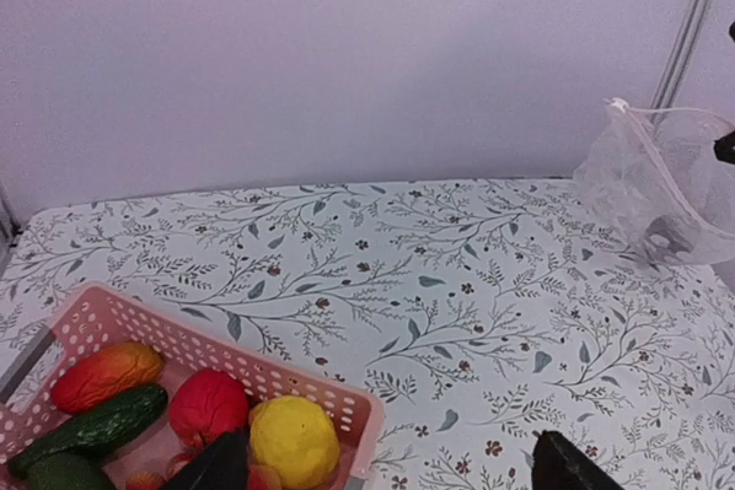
- To slide the green cucumber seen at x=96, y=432 to the horizontal centre of the photo, which way should it move, left or right?
- right
- If the gripper is at the image centre, which way, left or right, must it move in the image to get away from the green cucumber?
- right
